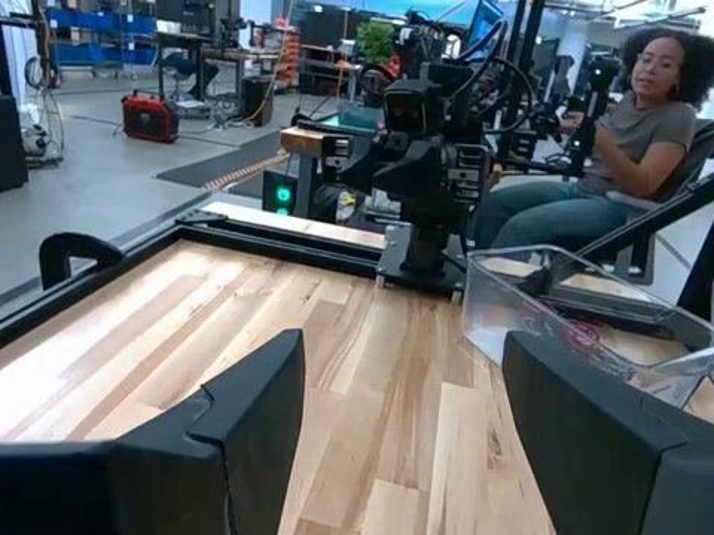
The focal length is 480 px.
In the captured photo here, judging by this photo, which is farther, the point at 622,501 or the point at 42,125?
the point at 42,125

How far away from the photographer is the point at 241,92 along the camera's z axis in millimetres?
5089

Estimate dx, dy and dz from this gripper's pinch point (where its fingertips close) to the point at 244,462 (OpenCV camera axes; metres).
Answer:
(-0.030, 0.008, -0.041)

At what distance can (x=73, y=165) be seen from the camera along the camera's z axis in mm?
3838

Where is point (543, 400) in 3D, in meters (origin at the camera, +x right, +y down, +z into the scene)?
(0.034, 0.024, 0.086)

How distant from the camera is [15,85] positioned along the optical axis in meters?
3.743

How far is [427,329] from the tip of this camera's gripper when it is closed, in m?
0.485

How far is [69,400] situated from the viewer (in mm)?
413

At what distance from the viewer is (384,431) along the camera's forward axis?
0.421m

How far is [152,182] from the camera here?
12.088 feet

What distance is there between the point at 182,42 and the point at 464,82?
5127 mm

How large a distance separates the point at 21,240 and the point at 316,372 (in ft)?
9.012

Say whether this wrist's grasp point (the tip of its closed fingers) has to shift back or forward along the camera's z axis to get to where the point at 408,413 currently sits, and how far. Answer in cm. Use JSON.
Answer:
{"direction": "forward", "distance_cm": 33.5}

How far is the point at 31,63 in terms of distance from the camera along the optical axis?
383.6 cm

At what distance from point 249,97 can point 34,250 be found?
10.407 feet

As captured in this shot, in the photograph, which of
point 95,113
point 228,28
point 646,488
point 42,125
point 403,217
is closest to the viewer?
point 646,488

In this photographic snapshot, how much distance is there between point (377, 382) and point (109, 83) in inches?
234.82

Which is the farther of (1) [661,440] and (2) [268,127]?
(2) [268,127]

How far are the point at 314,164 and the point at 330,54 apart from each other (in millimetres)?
3329

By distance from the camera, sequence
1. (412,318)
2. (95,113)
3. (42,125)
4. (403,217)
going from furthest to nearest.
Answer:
(95,113) → (42,125) → (403,217) → (412,318)

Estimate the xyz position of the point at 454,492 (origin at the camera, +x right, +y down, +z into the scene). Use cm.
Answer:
(7.6, 17.5, 36.8)

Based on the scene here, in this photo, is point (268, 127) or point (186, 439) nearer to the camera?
point (186, 439)

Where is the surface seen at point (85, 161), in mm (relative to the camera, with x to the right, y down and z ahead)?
(-2213, -868, 3994)

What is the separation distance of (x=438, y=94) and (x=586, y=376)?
0.463 m

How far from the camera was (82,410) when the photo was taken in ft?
1.324

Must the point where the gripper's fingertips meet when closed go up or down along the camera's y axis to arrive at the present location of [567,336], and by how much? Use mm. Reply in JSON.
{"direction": "down", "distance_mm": 43}

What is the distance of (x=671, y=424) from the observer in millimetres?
64
